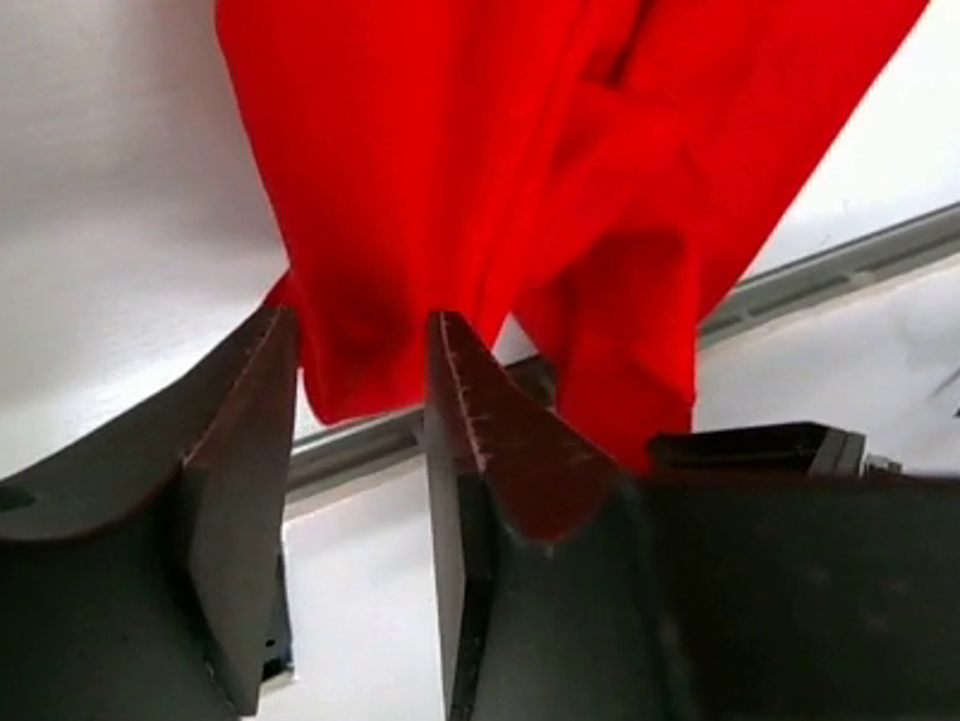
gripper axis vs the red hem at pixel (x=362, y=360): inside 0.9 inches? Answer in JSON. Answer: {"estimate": false}
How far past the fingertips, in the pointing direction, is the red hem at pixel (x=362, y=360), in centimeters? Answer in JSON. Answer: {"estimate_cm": 2}
